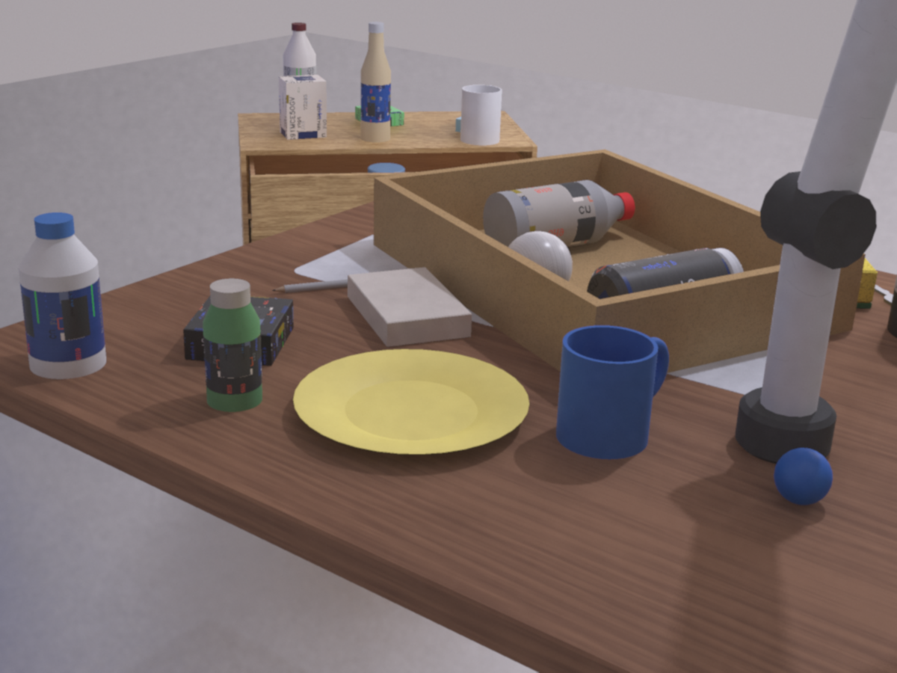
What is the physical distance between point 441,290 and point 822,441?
391 millimetres

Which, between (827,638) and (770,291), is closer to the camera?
(827,638)

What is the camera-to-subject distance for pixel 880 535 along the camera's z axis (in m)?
0.821

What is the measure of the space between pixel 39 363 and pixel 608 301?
46.3 centimetres

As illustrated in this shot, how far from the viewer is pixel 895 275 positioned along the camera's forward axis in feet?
4.233

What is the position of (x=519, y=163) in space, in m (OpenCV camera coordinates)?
(0.079, -0.192, 1.369)

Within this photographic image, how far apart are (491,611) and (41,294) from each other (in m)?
0.465

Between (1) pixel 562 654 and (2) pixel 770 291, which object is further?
(2) pixel 770 291

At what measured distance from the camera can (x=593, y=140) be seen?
5.191 meters

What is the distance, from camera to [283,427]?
935 mm

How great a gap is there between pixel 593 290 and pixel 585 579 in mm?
398

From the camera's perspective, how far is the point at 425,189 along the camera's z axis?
1321mm

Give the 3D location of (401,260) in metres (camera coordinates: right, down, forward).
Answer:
(-0.048, -0.078, 1.273)

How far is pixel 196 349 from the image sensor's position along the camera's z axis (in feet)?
3.399

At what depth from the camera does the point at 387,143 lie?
2474mm

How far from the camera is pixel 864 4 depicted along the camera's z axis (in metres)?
0.809
